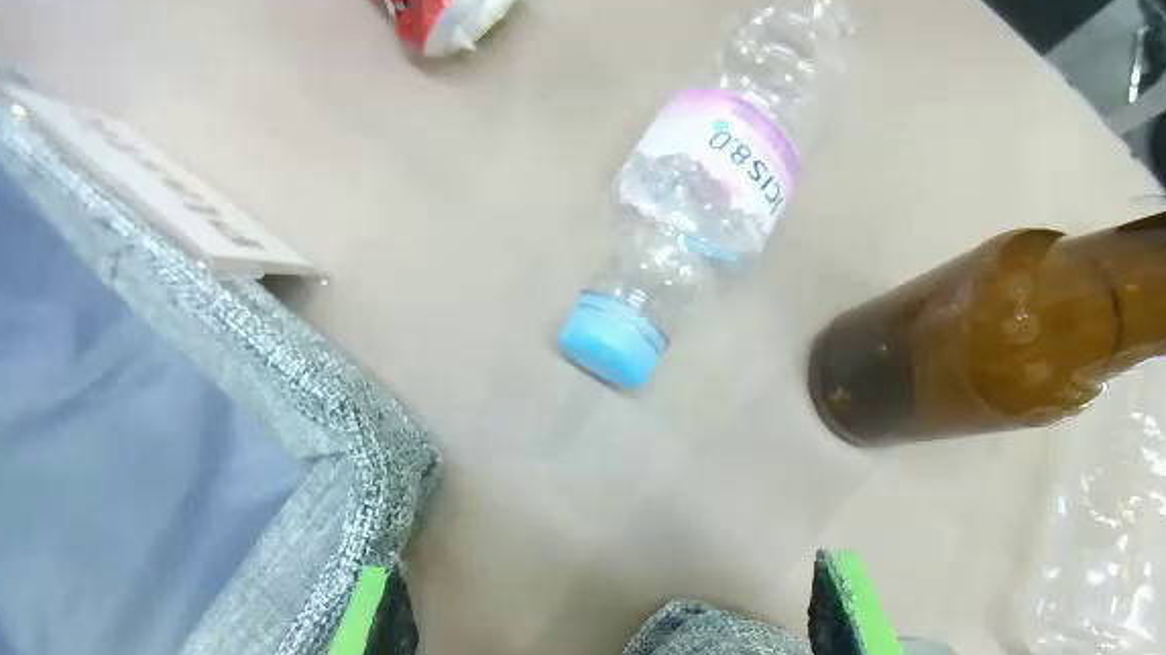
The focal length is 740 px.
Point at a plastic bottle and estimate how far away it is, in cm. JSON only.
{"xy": [705, 184], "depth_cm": 21.8}
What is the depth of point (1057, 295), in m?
0.15
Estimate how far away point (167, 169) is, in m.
0.22
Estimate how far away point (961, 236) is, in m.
0.29
